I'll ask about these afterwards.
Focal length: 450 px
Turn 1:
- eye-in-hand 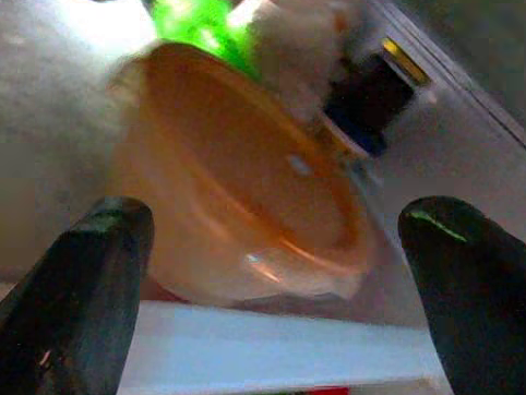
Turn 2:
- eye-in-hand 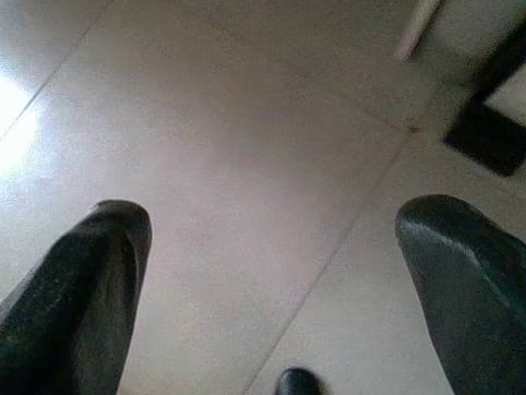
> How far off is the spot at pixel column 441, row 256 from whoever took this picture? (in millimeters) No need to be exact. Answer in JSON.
{"estimate_mm": 83}
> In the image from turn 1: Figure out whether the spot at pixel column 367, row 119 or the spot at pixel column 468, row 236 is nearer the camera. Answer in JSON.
{"estimate": "spot at pixel column 468, row 236"}
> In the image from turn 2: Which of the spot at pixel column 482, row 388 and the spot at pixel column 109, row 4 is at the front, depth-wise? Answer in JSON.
{"estimate": "spot at pixel column 482, row 388"}
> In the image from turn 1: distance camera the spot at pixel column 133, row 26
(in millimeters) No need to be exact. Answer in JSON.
{"estimate_mm": 339}
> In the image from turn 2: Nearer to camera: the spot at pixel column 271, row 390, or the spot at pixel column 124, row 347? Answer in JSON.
{"estimate": "spot at pixel column 124, row 347"}
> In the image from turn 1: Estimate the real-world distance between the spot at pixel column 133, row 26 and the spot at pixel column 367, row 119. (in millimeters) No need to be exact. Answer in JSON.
{"estimate_mm": 236}
